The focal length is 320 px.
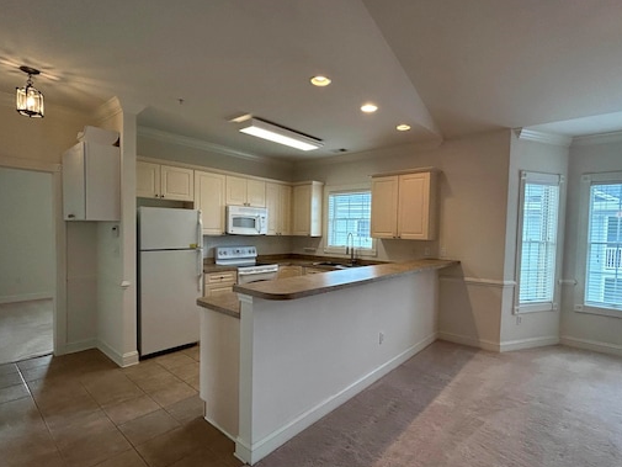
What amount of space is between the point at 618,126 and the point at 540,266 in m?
1.87

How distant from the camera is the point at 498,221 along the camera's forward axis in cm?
405

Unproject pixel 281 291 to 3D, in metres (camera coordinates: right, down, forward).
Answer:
(-0.18, 0.37, 2.04)

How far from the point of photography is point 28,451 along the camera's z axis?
2192mm

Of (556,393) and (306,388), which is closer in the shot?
(306,388)

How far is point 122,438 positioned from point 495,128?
4861 millimetres

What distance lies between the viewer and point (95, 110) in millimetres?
3803

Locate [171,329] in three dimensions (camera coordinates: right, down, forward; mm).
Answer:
(-1647, 1153, 3895)

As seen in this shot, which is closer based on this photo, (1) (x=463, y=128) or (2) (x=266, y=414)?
(2) (x=266, y=414)

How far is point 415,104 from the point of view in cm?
366

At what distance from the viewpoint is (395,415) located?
2608 mm

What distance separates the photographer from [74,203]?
353 cm

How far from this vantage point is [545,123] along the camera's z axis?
3.70 meters

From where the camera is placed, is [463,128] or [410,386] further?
[463,128]

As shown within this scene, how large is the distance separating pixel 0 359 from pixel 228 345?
3246mm

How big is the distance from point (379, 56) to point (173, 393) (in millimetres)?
3548

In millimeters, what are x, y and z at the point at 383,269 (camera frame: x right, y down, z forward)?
(763, 380, 3347)

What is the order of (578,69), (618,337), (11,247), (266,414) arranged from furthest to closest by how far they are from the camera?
(11,247), (618,337), (578,69), (266,414)

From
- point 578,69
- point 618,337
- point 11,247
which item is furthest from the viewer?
point 11,247

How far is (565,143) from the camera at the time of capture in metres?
4.28

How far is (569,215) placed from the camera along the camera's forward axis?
14.1 feet

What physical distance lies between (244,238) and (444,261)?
130 inches

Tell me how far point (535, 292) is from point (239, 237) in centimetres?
452
